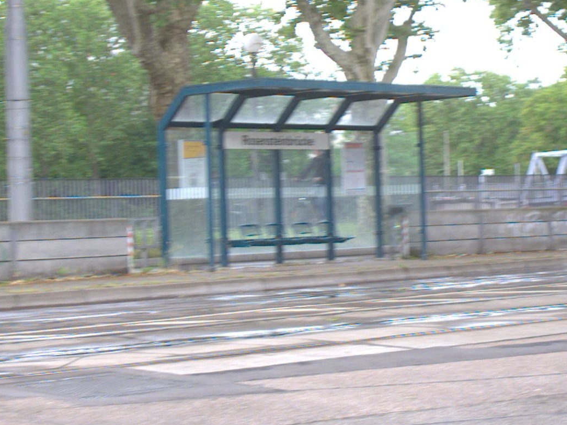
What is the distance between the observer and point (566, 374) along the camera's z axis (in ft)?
41.3

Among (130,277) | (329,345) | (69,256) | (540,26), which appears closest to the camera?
(329,345)

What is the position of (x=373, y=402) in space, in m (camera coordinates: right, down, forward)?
(0.53, 1.10, 11.02)

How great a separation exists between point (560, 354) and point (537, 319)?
2.99 meters

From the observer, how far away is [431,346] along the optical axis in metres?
13.8

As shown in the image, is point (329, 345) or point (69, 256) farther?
point (69, 256)

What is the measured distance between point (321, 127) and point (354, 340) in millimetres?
14122

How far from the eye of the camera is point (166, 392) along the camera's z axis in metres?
11.4

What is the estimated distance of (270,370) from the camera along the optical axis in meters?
12.3

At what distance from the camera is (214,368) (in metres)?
12.6

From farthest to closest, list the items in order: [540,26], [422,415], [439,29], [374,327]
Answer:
[540,26], [439,29], [374,327], [422,415]

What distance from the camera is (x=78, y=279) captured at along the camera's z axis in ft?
75.2

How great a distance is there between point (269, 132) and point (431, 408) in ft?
55.0

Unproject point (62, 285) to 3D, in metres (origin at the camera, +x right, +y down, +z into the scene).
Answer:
(-2.50, 0.82, 21.13)

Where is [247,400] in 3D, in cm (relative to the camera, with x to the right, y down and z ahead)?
(-21, 110, 1104)

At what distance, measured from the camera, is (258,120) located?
27.4 metres

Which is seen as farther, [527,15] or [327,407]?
[527,15]

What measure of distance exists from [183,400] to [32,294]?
9.64 m

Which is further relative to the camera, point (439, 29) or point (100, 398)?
point (439, 29)

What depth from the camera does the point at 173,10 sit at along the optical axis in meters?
32.3

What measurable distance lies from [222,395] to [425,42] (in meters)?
28.2

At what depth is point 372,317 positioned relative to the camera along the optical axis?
17.2m

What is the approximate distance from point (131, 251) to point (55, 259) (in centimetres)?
139
